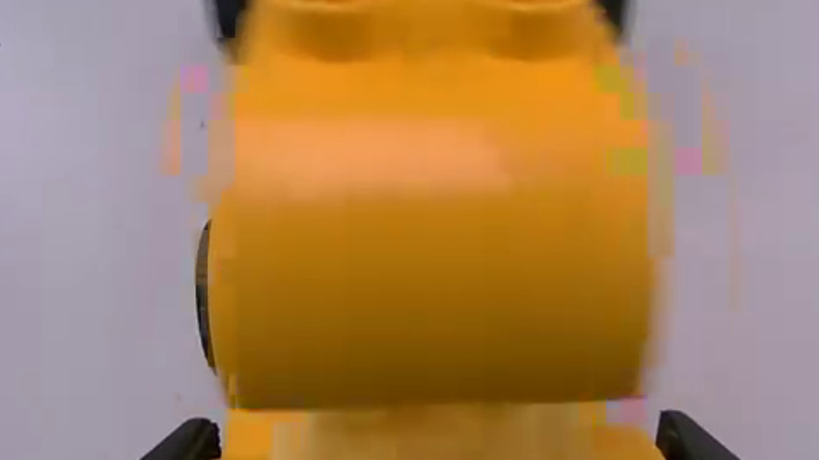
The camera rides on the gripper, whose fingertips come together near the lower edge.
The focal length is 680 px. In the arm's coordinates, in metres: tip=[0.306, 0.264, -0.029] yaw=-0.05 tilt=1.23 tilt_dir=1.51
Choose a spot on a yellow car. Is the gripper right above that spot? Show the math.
Yellow car: pixel (445, 450)
Going straight down, the gripper lands at: (434, 457)
Error right in the image ≈ 0.000 m
Error up in the image ≈ -0.013 m
Image right, in the arm's axes = (cos(yaw), sin(yaw)) = (cos(-0.05), sin(-0.05)) = (0.999, -0.050)
Image up, in the arm's axes = (-sin(yaw), cos(yaw)) = (0.050, 0.999)
Move = error right × image right + error up × image up = 0.000 × (0.999, -0.050) + (-0.013) × (0.050, 0.999) = (-0.001, -0.013) m
New position = tip + move = (0.306, 0.264) + (-0.001, -0.013) = (0.305, 0.251) m
Distance to move = √((-0.001)² + (-0.013)²) = 0.013 m
Lined up (within 0.02 m)? 0.013 < 0.02, so yes
